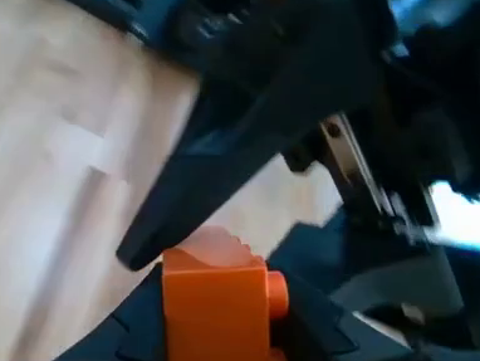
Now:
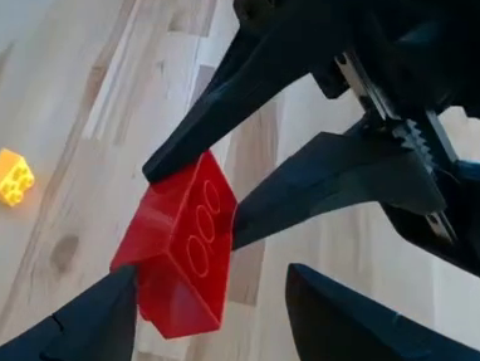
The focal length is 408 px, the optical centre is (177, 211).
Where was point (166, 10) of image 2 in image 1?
[62, 97]
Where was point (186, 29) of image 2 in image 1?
[82, 123]
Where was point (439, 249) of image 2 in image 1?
moved
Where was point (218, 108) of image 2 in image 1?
moved
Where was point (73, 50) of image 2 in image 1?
out of view
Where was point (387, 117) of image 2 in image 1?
moved
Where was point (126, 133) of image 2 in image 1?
out of view
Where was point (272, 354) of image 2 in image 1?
out of view
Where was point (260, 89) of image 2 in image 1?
moved
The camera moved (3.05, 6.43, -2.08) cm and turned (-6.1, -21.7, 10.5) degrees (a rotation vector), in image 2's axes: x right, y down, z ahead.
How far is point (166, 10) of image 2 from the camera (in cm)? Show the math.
Same point in image 1: (62, 97)
Lens distortion: small
With the camera's turn undone = (62, 97) rotated by (6.1, 21.7, -10.5) degrees = (195, 63)
Disparity in y = 63 - 10 = 53 px
Pixels from centre = 63 - 211 = -148 px
Depth = (focal length * move down - pixels from centre * move ahead) / disparity = (408 * 6.43 - (-148) * (-2.08)) / 53 = (2623.44 - 307.84) / 53 = 2315.6 / 53 = 43.7 cm
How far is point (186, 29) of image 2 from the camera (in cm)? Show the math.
Same point in image 1: (82, 123)
Lens distortion: small
With the camera's turn undone = (82, 123) rotated by (6.1, 21.7, -10.5) degrees = (219, 83)
Disparity in y = 83 - 29 = 54 px
Pixels from centre = 83 - 211 = -128 px
Depth = (focal length * move down - pixels from centre * move ahead) / disparity = (408 * 6.43 - (-128) * (-2.08)) / 54 = (2623.44 - 266.24) / 54 = 2357.2 / 54 = 43.7 cm
